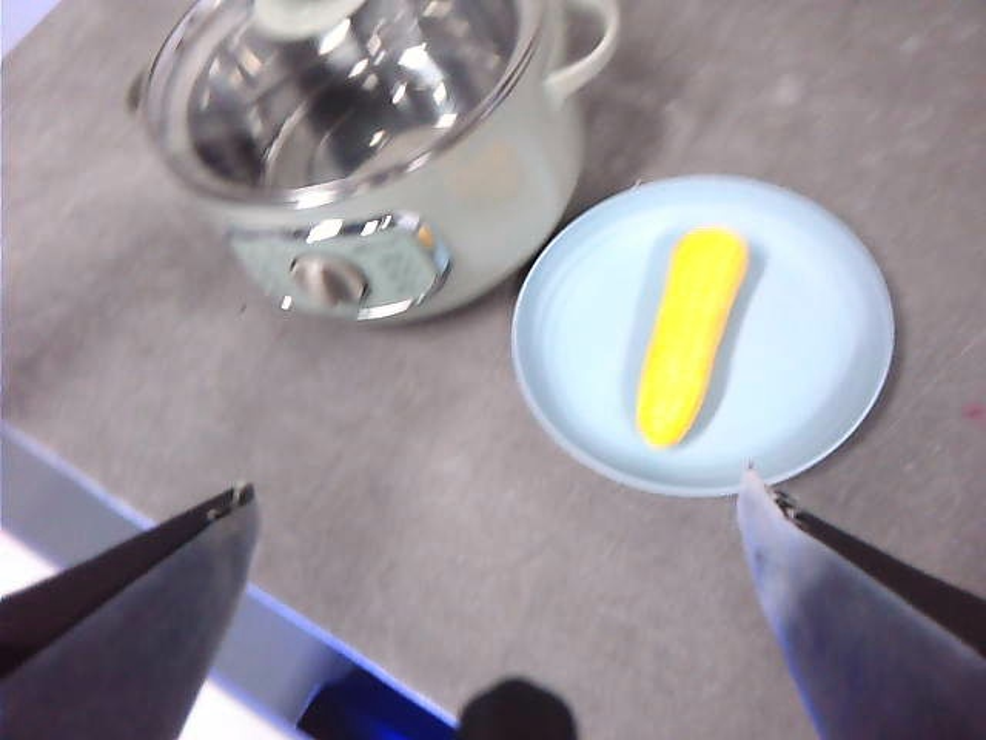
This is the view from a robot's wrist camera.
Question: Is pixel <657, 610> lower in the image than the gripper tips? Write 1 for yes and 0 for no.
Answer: 1

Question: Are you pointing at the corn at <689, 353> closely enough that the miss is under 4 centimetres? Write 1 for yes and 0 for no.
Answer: 0

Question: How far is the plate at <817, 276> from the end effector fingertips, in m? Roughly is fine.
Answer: 0.33 metres

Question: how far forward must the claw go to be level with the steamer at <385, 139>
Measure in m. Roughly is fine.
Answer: 0.41 metres

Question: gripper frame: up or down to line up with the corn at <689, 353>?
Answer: down

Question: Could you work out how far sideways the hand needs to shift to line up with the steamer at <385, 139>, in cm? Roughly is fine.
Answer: 8 centimetres left

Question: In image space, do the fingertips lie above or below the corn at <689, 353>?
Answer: below

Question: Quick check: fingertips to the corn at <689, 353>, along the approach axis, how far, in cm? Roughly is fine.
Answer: 23 centimetres

